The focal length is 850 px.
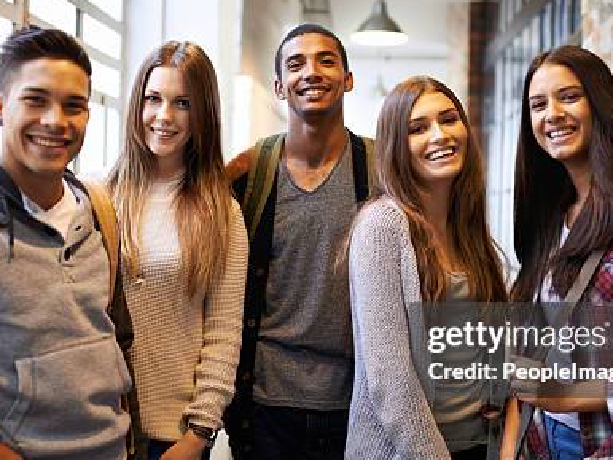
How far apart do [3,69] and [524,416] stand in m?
1.06

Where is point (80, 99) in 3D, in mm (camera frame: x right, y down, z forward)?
(-341, -197, 1284)

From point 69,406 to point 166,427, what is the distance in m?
0.36

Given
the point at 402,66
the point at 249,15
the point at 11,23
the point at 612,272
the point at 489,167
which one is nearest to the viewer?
the point at 612,272

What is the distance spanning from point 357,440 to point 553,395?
358 millimetres

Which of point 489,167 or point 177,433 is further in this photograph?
point 489,167

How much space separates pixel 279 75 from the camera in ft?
6.27

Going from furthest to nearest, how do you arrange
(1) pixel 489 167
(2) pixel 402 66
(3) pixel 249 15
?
1. (2) pixel 402 66
2. (1) pixel 489 167
3. (3) pixel 249 15

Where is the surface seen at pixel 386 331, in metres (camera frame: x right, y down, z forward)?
(0.14, 0.17, 1.43)

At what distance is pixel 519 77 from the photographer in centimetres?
607

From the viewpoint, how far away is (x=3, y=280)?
45.4 inches

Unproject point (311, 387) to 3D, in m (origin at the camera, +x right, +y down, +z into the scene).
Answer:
(0.01, 0.32, 1.70)

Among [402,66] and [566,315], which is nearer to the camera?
[566,315]

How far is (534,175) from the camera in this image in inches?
66.5

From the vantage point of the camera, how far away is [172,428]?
155 centimetres

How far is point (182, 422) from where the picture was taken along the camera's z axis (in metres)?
1.56

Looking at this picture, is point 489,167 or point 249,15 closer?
point 249,15

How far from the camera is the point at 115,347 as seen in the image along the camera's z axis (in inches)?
51.8

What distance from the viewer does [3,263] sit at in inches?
45.6

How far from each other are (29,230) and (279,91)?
0.85 meters

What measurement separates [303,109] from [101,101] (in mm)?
1243

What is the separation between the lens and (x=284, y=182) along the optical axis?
71.4 inches

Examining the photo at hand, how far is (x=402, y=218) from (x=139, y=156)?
536mm
